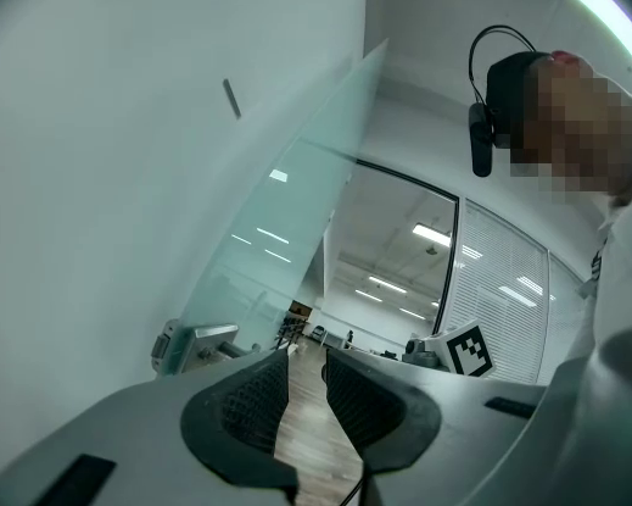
[INFO] point (351, 307) z-depth: 514.9 cm
[INFO] less depth (point (275, 190) vs point (475, 240)): point (275, 190)
[INFO] real distance point (475, 240) to point (425, 177): 61.8 cm
[INFO] nearest to cam (point (458, 298)|point (425, 177)): point (458, 298)
[INFO] point (139, 277) distance from lens: 23.5 cm
